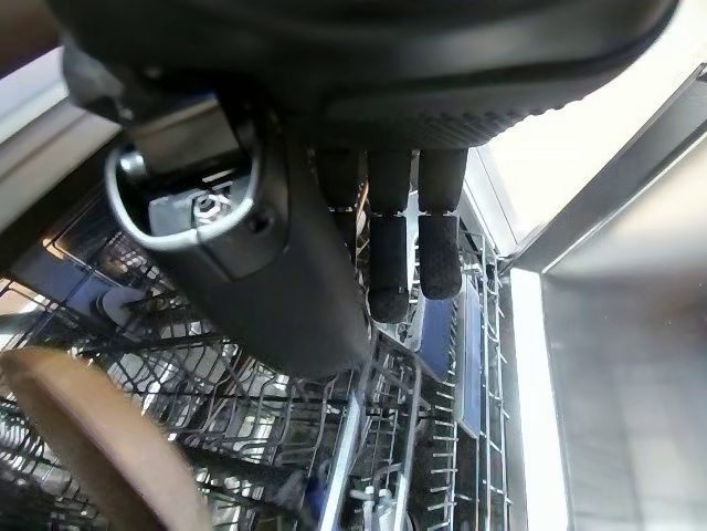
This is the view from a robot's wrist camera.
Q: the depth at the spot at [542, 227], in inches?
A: 21 in
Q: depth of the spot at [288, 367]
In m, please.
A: 0.09 m
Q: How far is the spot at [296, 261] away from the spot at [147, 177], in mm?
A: 27 mm
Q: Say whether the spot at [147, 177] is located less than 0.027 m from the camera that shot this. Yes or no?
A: no
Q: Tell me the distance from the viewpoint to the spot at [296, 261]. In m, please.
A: 0.06 m
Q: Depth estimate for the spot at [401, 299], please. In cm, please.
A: 13 cm
